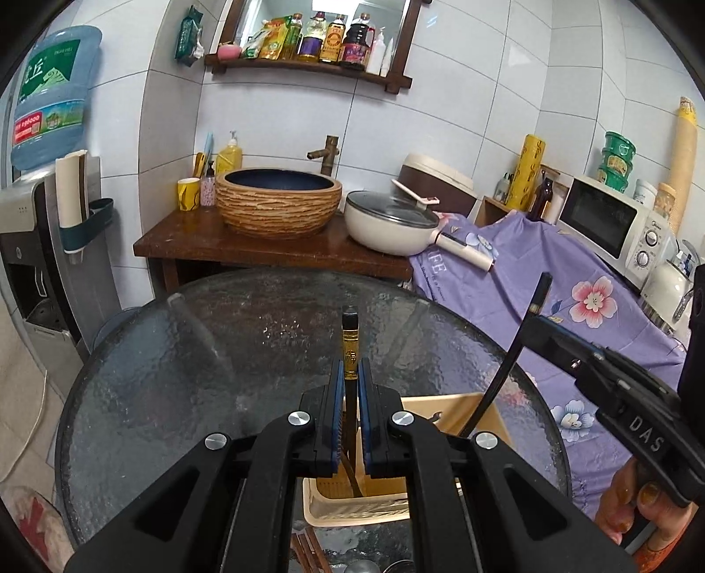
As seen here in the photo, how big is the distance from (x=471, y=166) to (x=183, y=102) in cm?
118.5

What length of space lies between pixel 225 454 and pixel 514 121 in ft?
4.74

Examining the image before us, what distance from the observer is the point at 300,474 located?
0.07 meters

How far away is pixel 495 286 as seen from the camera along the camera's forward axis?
0.69m

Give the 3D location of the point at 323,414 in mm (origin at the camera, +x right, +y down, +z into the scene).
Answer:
(-9, 39, 84)

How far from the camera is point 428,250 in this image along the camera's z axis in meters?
0.77

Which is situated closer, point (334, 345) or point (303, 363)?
point (303, 363)

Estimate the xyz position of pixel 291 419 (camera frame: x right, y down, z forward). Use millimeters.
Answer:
(-19, 39, 78)

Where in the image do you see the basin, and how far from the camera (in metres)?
(278, 201), 0.605 metres

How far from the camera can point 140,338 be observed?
0.33 meters

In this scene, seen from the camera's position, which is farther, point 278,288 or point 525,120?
point 525,120

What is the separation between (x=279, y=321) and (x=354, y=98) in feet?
2.88

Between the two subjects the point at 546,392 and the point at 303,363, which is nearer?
the point at 303,363

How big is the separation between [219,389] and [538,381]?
0.74 meters

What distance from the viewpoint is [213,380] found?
12.58 inches

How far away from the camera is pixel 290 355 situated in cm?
39.1

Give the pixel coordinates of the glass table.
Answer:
[154, 396]

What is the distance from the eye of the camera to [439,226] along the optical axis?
789 mm

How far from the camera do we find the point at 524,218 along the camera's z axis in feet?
2.86
